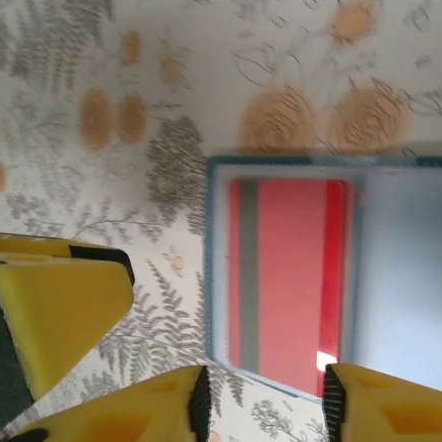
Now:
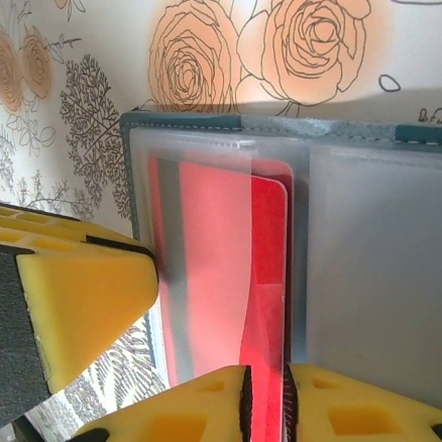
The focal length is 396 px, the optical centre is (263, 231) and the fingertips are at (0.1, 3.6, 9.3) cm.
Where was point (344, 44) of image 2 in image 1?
[383, 129]
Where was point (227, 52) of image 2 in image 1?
[305, 126]
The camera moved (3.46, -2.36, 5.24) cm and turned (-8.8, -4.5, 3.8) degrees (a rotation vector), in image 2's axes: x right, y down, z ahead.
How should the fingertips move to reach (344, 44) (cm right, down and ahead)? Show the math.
Same point in image 1: (383, 129)
Lens distortion: small
Corrected for the turn = (383, 129) rotated by (8.8, 4.5, -3.8) degrees = (416, 47)
Shift in x = 416 - 344 = 72 px
Pixels from centre = 416 - 263 = 153 px
Depth = (focal length × move right - pixels from centre × move ahead) / shift = (396 × 3.46 - 153 × 5.24) / 72 = (1370.16 - 801.72) / 72 = 568.44 / 72 = 7.9 cm
Right of the camera = (x - centre x) × depth / focal length = (344 - 263) × 7.9 / 396 = 1.6 cm
Down from the camera = (y - centre y) × depth / focal length = (44 - 231) × 7.9 / 396 = -3.7 cm
Offset = (right, down, depth) - fingertips = (1.6, -3.7, 7.9) - (0.1, 3.6, 9.3) = (1.5, -7.3, -1.4) cm
Would closing now pinch that exact spot? no
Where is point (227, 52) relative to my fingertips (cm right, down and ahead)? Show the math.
Same point in image 1: (305, 126)
Lens distortion: small
Corrected for the turn = (305, 126) rotated by (8.8, 4.5, -3.8) degrees = (330, 52)
Shift in x = 330 - 227 = 103 px
Pixels from centre = 330 - 263 = 67 px
Depth = (focal length × move right - pixels from centre × move ahead) / shift = (396 × 3.46 - 67 × 5.24) / 103 = (1370.16 - 351.08) / 103 = 1019.08 / 103 = 9.9 cm
Right of the camera = (x - centre x) × depth / focal length = (227 - 263) × 9.9 / 396 = -0.9 cm
Down from the camera = (y - centre y) × depth / focal length = (52 - 231) × 9.9 / 396 = -4.5 cm
Offset = (right, down, depth) - fingertips = (-0.9, -4.5, 9.9) - (0.1, 3.6, 9.3) = (-1.0, -8.1, 0.6) cm
Would closing now pinch that exact spot? no
